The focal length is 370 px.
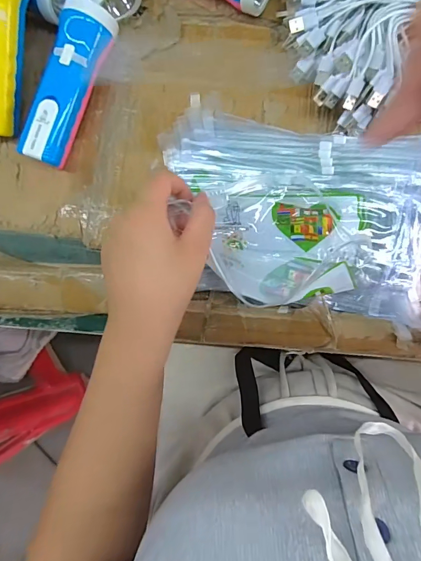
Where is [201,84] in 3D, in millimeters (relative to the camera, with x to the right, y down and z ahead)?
(-9, -212, 382)

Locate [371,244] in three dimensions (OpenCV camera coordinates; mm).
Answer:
(150, -34, 330)

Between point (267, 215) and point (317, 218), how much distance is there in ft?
0.15

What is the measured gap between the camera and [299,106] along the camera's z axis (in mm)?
363

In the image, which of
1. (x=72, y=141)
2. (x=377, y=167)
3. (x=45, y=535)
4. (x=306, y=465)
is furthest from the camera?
(x=72, y=141)

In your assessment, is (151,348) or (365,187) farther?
(365,187)

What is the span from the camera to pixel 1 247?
39.5 centimetres

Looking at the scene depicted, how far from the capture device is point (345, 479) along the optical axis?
0.662 feet

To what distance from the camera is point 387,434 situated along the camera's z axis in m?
0.23

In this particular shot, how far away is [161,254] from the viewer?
0.793 feet

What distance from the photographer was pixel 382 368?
436mm

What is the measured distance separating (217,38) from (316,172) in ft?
0.63

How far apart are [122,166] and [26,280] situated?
0.15 metres

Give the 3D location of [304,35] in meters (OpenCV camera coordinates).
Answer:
(0.090, -0.234, 0.328)

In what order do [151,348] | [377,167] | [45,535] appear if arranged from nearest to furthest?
[151,348] < [45,535] < [377,167]

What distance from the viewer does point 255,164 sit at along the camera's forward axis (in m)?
0.35

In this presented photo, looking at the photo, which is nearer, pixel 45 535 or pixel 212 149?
pixel 45 535

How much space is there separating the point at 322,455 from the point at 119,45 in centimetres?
42.3

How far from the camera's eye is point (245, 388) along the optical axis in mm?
404

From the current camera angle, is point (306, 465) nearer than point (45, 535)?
Yes

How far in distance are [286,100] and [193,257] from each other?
223mm

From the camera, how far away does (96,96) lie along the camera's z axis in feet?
1.27

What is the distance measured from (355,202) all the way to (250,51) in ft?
0.66
